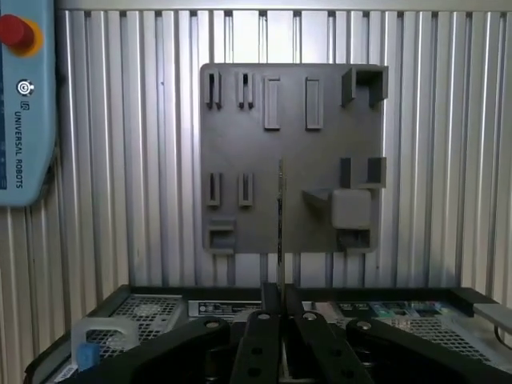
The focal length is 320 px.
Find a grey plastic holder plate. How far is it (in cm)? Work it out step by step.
Position in the image: (312, 116)
Edge pixels: (293, 65), (293, 251)
Size in the image = 251 − 65 = 186 px
Real size ≈ 21.4 cm
Distance = focal length × real size / size in the image = 320 × 21.4 / 186 = 36.8 cm
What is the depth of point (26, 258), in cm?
37.0
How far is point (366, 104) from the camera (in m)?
0.360
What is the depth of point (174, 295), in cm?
37.2
